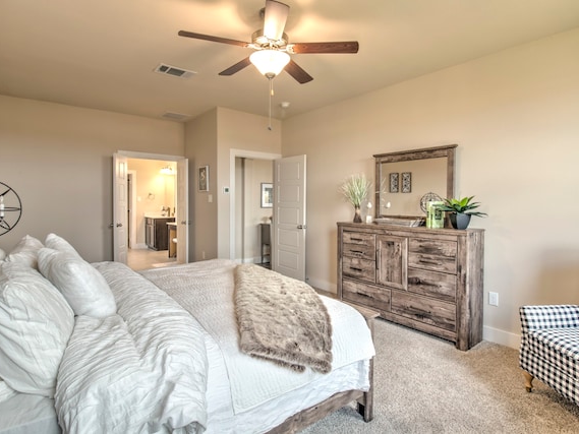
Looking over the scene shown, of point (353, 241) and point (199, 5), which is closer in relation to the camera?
point (199, 5)

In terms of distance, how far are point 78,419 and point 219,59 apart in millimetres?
3064

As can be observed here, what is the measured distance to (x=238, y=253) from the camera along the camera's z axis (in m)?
6.20

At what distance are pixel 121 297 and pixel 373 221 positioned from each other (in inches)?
114

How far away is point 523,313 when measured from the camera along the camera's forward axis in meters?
2.20

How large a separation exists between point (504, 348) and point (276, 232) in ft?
10.8

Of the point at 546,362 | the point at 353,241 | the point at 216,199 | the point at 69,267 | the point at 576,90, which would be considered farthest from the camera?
the point at 216,199

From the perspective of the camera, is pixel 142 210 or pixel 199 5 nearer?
pixel 199 5

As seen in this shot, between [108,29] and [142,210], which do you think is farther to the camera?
[142,210]

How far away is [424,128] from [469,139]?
19.4 inches

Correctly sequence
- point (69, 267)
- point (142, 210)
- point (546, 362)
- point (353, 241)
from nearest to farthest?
point (69, 267), point (546, 362), point (353, 241), point (142, 210)

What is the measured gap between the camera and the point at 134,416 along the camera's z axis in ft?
3.47

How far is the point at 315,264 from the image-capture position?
4.82m

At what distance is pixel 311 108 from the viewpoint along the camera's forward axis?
15.5 ft

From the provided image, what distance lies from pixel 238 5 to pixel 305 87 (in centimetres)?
171

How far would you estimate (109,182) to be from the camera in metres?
4.98

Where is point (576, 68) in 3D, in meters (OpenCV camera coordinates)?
(2.29, -1.18, 2.61)

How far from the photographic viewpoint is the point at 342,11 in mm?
2356

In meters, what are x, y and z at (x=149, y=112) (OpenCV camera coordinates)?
(-2.16, -1.61, 4.96)

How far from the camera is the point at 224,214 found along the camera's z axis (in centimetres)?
483

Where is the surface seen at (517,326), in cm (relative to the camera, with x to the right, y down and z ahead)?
(204, 98, 292)

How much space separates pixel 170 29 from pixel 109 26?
471mm

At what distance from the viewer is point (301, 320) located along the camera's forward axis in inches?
65.9
